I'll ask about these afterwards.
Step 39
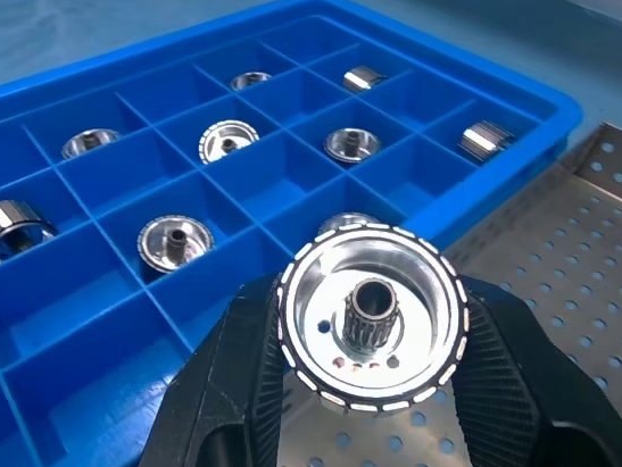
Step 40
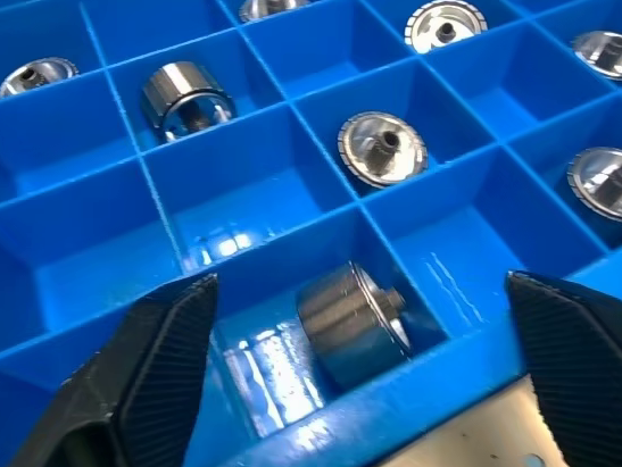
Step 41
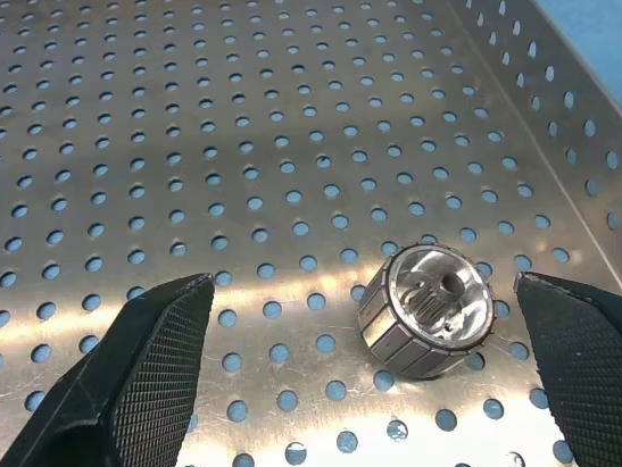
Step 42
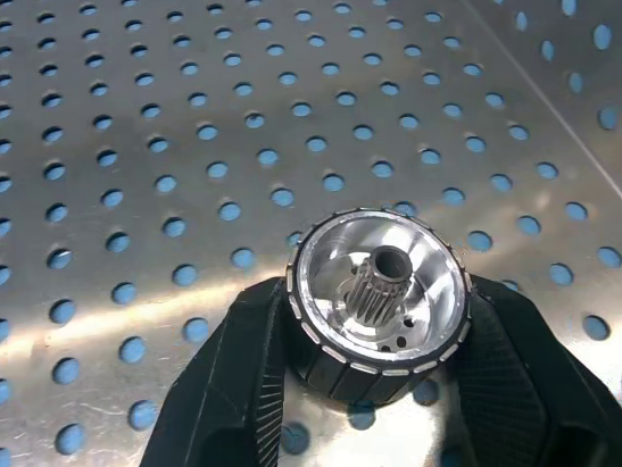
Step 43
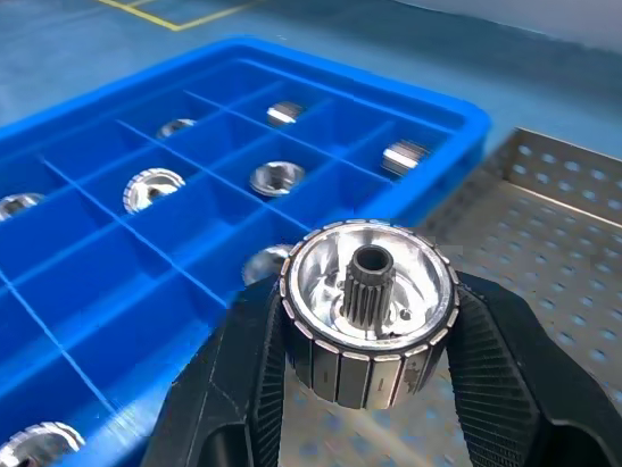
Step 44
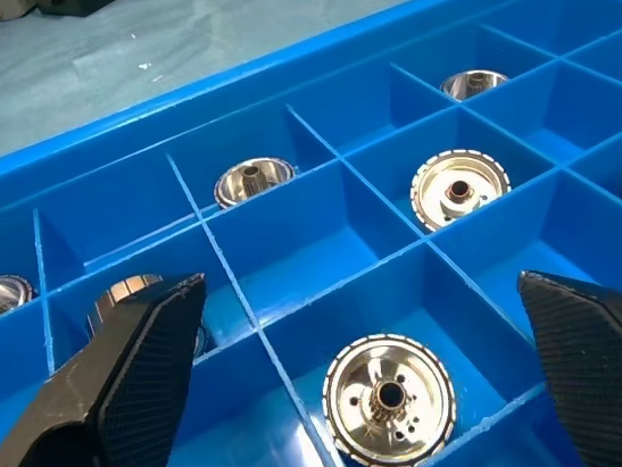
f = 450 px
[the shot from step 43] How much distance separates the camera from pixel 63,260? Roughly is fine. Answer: Approx. 23 cm.
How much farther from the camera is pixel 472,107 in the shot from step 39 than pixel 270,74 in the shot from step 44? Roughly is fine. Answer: 11 cm.
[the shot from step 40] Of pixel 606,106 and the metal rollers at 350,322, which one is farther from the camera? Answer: Pixel 606,106.
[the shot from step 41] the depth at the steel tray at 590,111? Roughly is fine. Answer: Approx. 19 cm.
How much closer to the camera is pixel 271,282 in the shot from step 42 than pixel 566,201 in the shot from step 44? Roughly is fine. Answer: 6 cm.
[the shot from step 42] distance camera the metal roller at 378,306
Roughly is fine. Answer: Approx. 8 cm.
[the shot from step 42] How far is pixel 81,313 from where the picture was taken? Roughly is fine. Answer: Approx. 11 cm.
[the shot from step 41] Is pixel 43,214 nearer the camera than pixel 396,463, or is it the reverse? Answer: Pixel 396,463.
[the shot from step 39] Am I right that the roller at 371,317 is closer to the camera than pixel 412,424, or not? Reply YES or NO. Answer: YES.
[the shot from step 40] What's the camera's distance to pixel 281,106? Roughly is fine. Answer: Approx. 16 cm.
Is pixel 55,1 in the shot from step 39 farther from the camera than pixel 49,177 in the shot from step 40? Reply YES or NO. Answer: YES.
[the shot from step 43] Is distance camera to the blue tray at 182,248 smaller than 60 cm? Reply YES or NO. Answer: YES.
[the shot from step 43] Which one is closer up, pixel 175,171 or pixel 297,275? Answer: Pixel 297,275.
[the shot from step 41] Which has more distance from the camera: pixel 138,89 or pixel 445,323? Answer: Pixel 138,89.
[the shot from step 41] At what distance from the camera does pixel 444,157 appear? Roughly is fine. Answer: Approx. 22 cm.
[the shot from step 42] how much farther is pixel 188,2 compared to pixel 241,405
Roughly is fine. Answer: Approx. 11 cm.
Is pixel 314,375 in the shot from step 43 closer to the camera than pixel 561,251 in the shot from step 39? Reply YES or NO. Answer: YES.
